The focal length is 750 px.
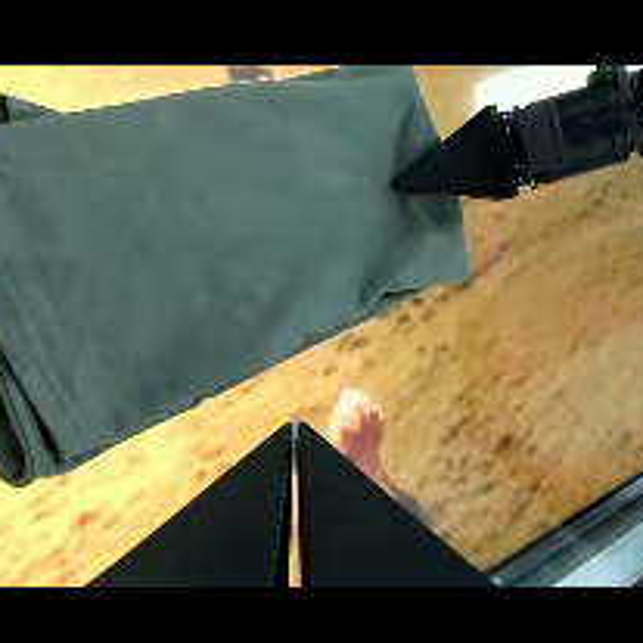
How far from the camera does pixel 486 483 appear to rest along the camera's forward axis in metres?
0.585

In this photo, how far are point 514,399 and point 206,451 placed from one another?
0.260 metres

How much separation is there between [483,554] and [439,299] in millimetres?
205

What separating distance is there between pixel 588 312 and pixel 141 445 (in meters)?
0.392

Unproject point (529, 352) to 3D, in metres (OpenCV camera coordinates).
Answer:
(0.166, 0.025, 0.605)

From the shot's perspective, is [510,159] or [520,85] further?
[520,85]

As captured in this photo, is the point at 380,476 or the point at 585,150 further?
the point at 380,476

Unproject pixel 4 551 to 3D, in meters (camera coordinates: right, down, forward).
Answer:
(-0.176, 0.128, 0.406)

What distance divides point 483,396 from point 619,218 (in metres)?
0.212

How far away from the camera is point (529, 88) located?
0.606 metres

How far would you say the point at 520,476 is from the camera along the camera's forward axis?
0.603m

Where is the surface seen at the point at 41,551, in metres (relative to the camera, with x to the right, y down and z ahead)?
(-0.159, 0.131, 0.416)

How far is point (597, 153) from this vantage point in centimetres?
38.3

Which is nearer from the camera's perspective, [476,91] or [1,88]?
[1,88]

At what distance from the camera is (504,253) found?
59.2 centimetres

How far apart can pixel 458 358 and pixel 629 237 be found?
21.5 cm

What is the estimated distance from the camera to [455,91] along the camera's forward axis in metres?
0.569

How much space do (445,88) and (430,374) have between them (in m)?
0.213

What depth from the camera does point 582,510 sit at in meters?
0.643

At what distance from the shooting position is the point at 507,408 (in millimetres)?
593

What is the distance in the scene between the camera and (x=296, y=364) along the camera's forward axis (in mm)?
498
